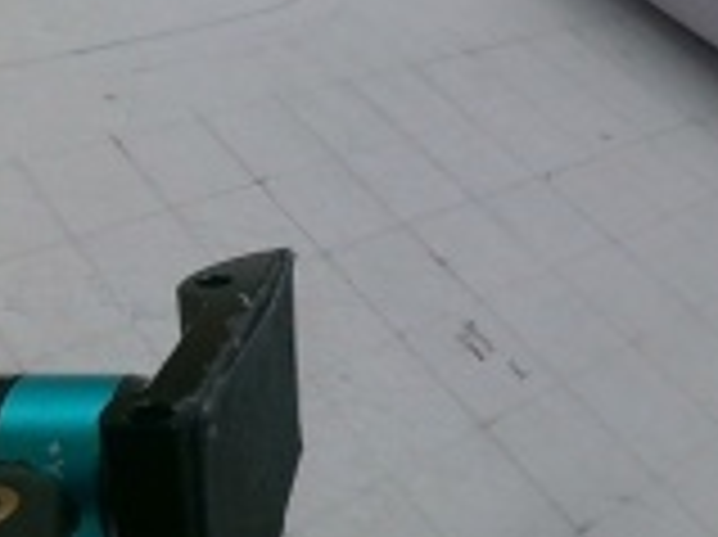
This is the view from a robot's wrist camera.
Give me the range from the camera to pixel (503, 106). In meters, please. Approx. 0.240m.
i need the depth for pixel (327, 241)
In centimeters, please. Approx. 19.4cm.
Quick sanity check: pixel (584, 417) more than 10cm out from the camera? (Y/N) Y.
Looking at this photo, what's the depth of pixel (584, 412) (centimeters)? Approx. 17.1cm.
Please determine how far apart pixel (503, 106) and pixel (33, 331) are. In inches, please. Approx. 5.0in.
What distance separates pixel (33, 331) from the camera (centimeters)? Approx. 16.5cm.
